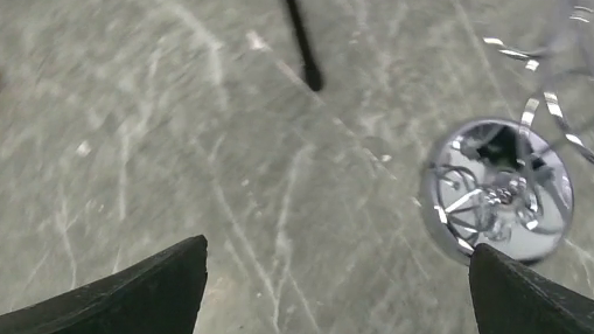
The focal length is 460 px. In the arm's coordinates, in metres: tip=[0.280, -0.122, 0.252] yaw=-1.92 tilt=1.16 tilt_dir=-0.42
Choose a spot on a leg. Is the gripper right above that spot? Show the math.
Leg: pixel (312, 75)
Going straight down, the gripper lands at: (301, 297)
Error right in the picture ≈ -0.001 m
Error up in the picture ≈ 0.191 m
Picture right, in the arm's axes = (cos(yaw), sin(yaw)) = (cos(-1.92), sin(-1.92)) = (-0.342, -0.940)
Picture up, in the arm's axes = (-sin(yaw), cos(yaw)) = (0.940, -0.342)
Move = error right · picture right + error up · picture up = -0.001 · (-0.342, -0.940) + 0.191 · (0.940, -0.342) = (0.180, -0.064) m
New position = tip + move = (0.280, -0.122) + (0.180, -0.064) = (0.460, -0.186) m
Length of the move = √(0.180² + (-0.064)²) = 0.191 m
Lined up (within 0.02 m)? 0.191 ≥ 0.02, so no
